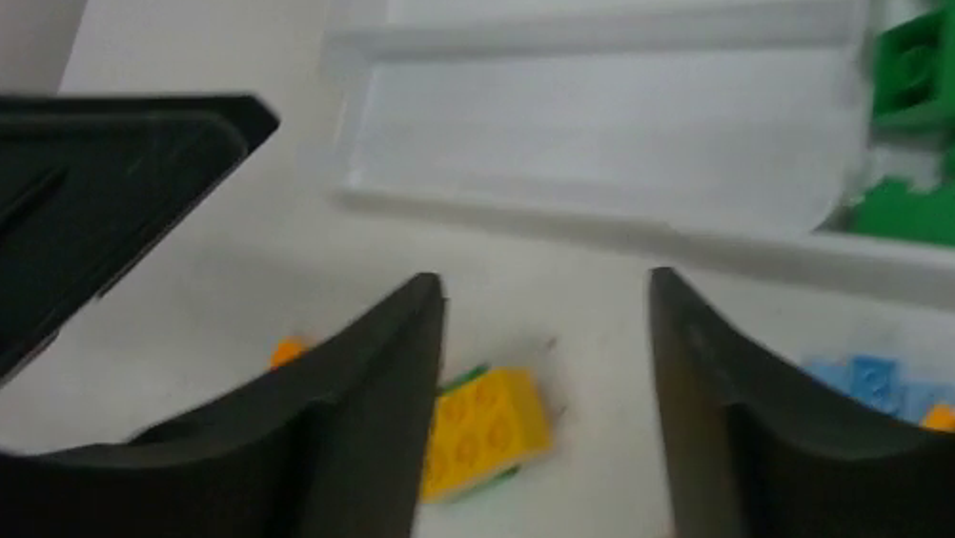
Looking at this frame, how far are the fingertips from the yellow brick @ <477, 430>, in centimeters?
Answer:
14.3
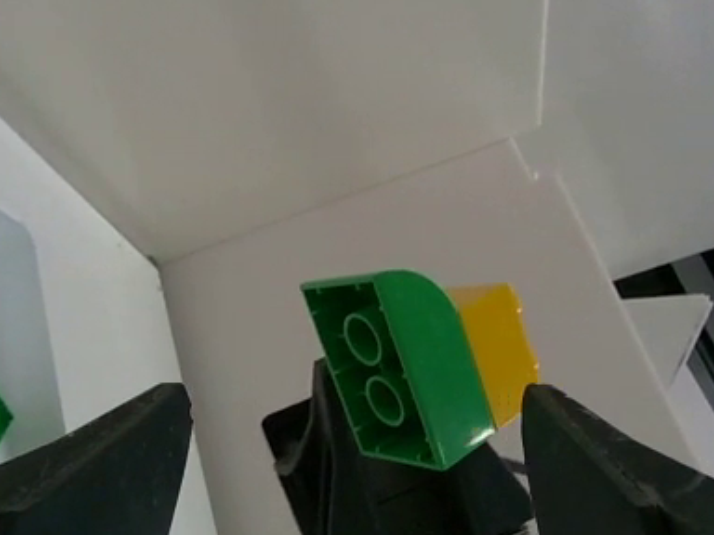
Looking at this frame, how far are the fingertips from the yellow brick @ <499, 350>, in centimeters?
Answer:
4.0
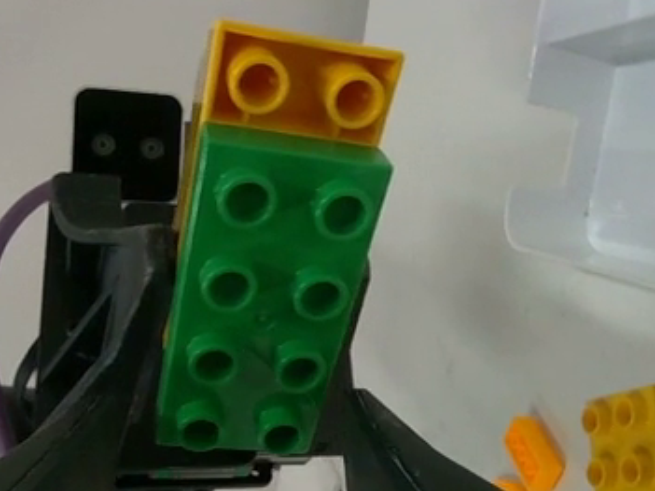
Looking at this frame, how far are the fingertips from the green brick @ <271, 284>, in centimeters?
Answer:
3.7
